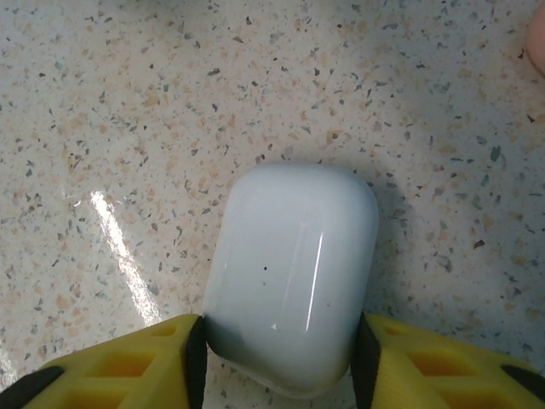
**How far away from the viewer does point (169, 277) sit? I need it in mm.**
111

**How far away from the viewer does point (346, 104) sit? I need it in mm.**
111

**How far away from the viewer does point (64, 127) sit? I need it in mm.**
119

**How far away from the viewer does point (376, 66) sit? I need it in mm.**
111

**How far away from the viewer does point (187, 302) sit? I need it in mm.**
110

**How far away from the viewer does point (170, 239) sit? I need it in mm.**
112

